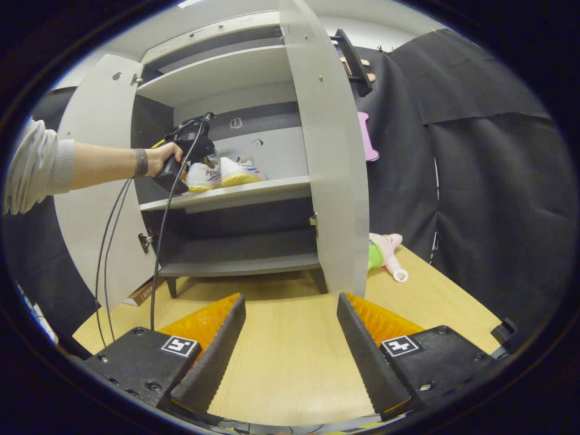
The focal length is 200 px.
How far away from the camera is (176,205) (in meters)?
0.521

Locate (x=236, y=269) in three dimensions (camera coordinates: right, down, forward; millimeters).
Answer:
(-127, 139, 433)

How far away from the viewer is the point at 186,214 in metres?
0.690

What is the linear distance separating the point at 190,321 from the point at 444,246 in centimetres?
125.1

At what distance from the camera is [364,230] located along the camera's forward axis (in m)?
0.164

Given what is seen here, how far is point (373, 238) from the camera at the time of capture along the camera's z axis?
592mm

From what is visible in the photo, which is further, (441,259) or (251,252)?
(441,259)

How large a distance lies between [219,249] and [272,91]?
0.671 m

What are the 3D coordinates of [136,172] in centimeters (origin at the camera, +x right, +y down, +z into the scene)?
(-27.3, -9.4, 25.7)

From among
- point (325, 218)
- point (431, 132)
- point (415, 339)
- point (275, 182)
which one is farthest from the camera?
point (431, 132)

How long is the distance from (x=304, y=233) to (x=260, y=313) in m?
0.313

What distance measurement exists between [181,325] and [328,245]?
0.244 m

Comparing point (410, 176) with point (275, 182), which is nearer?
point (275, 182)

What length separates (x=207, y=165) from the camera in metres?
0.426

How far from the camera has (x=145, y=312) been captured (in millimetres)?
399

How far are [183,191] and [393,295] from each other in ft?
1.969

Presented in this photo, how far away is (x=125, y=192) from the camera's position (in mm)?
364

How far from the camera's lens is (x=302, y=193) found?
667 mm

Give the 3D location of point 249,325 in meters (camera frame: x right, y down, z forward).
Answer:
(-0.094, 0.285, 0.381)

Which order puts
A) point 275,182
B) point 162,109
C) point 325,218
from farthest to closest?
point 162,109 > point 275,182 > point 325,218

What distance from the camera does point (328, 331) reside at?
1.100 feet

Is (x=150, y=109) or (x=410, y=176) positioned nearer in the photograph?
(x=150, y=109)

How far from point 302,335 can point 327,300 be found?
135 mm
